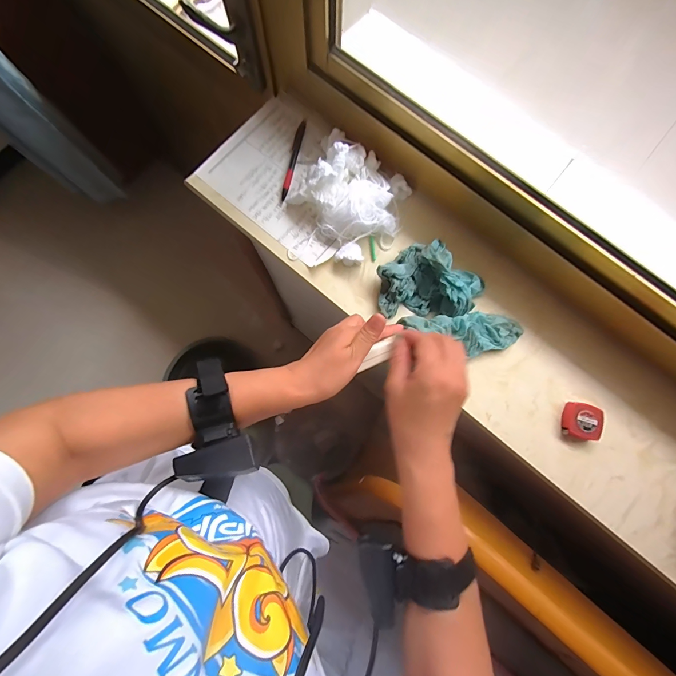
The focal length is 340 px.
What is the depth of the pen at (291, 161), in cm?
52.2
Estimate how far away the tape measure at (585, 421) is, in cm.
45.1
